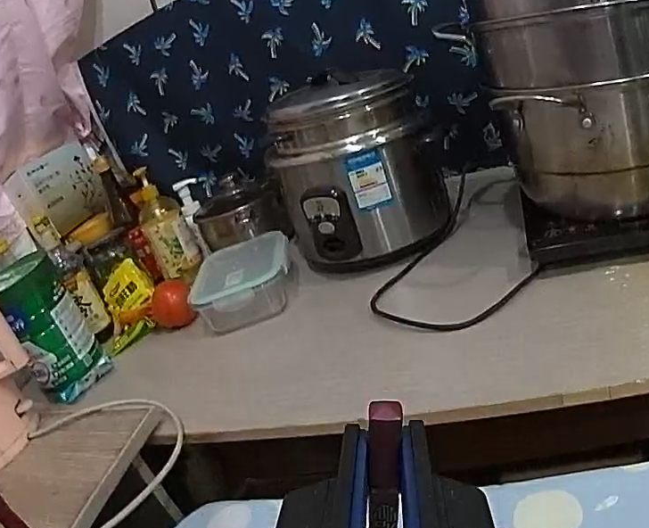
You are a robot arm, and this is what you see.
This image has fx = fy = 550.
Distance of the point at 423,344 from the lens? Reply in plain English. 59.1 centimetres, roughly.
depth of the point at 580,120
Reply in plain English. 53.5 centimetres from the camera.
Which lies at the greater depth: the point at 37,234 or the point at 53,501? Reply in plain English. My answer is the point at 37,234.
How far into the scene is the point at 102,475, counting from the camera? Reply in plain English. Roughly 52.1 centimetres.
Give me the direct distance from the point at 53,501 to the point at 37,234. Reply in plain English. 50.0 centimetres or so.
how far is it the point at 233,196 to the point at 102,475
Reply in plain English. Roughly 60.4 centimetres.
